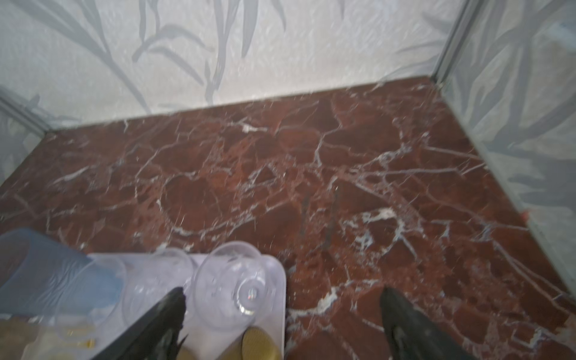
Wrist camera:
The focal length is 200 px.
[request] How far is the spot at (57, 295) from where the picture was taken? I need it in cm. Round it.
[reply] Somewhere near 24 centimeters.
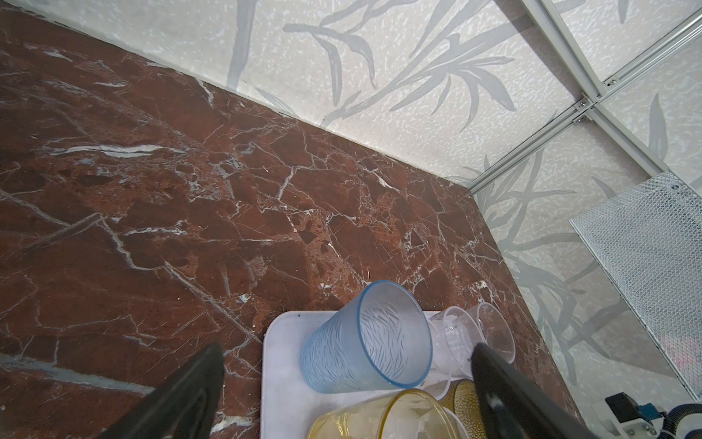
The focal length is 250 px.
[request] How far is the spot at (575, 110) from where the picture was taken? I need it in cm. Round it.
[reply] Somewhere near 68 centimeters.
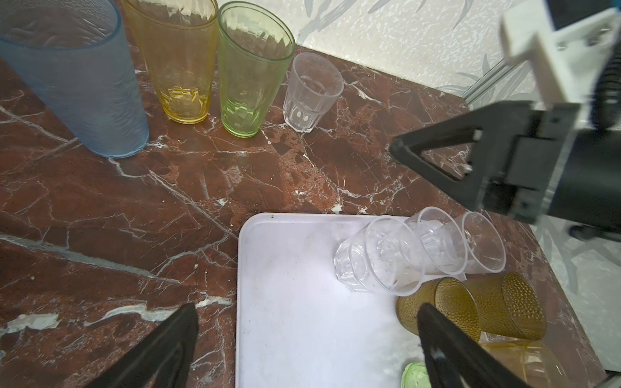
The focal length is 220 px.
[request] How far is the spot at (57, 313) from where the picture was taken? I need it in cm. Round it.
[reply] Somewhere near 20 centimeters.
